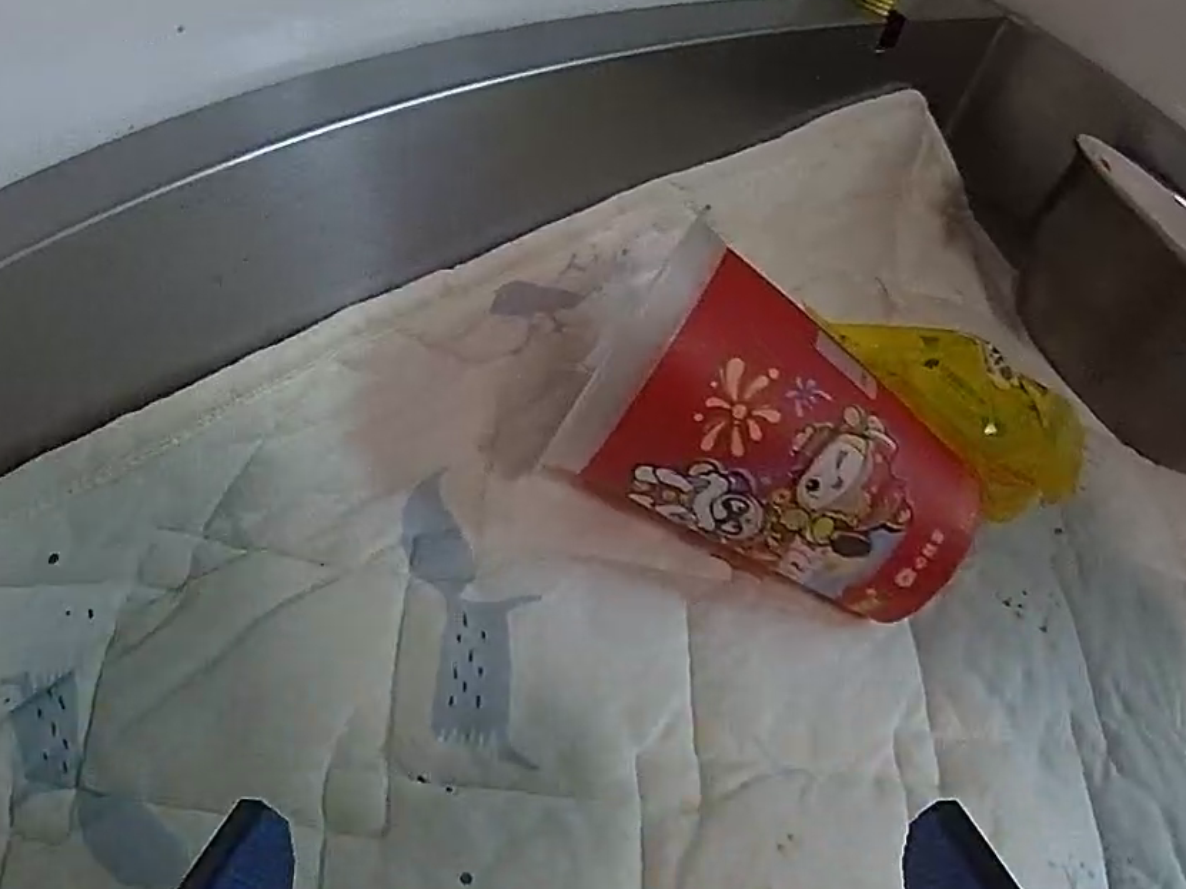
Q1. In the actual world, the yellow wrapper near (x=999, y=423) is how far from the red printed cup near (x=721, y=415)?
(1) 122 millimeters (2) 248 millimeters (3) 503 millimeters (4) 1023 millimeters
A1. (1) 122 millimeters

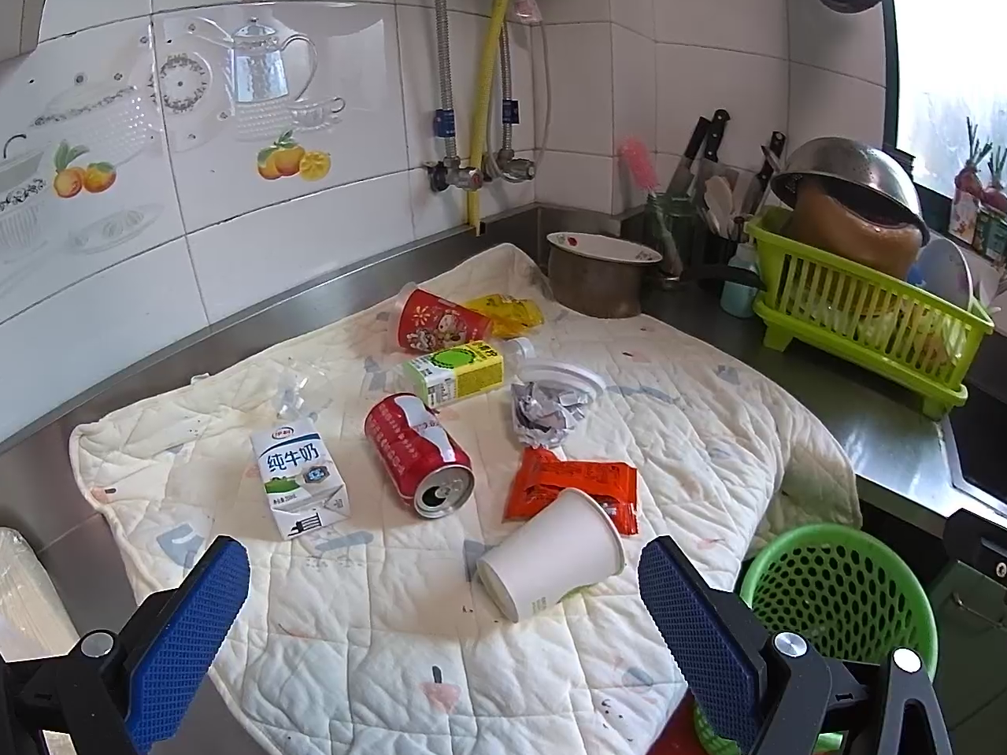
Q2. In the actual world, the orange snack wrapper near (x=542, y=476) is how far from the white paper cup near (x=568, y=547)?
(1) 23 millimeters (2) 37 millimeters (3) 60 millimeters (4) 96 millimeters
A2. (4) 96 millimeters

